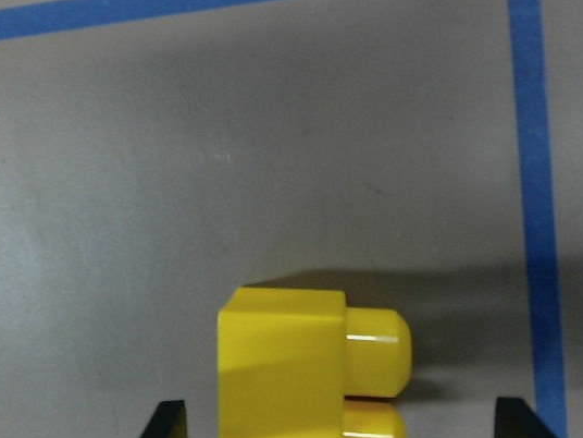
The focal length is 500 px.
1. Given 300 mm, is the spot at [323, 348] nearer the camera than that? Answer yes or no.
Yes
2. Am I right that the spot at [536, 339] is closer to the camera than the spot at [271, 328], or not? Answer yes or no.
No
3. Give me the depth of the spot at [529, 420]. In millimetres, please.
Roughly 127 mm
4. At what distance from the camera does the spot at [225, 192] appear? In millimetres, please.
Roughly 174 mm
